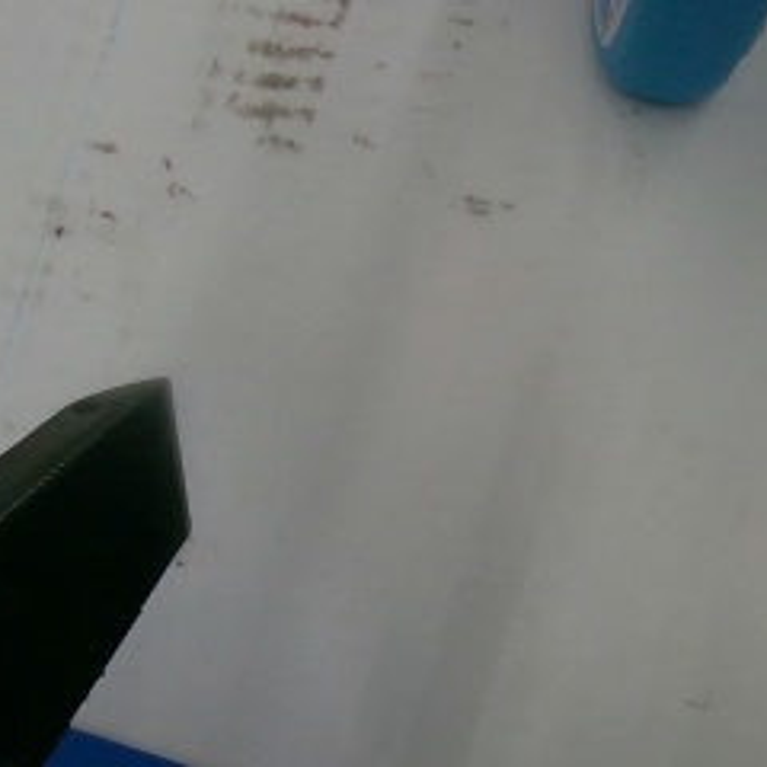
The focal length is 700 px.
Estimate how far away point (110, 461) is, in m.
0.080
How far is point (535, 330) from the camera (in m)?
0.219
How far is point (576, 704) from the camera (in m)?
0.204
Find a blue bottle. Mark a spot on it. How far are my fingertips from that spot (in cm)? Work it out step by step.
Where the fingertips would meet: pixel (494, 429), depth ≈ 11.4 cm
Blue bottle: pixel (675, 43), depth ≈ 19.5 cm
Ahead = object depth - fingertip depth = 19.5 - 11.4 = 8.1 cm
Right of the fingertips ≈ 5.9 cm
Down from the fingertips ≈ -10.4 cm
Total distance = √(ahead² + right² + down²) = √(8.1² + 5.9² + (-10.4)²) = 14.4 cm
